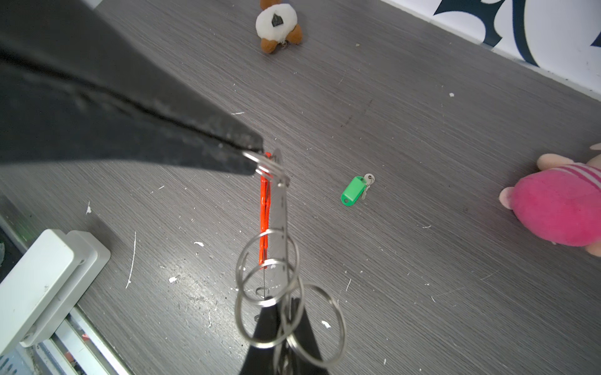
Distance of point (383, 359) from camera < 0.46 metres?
Yes.
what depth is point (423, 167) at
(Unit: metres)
That's 0.321 metres.
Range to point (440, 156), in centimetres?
Estimated at 32.3 centimetres.
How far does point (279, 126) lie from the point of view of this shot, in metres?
Roughly 0.358 metres from the viewpoint.
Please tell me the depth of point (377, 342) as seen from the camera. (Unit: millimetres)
Depth: 273 millimetres.
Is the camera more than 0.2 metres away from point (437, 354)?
Yes.
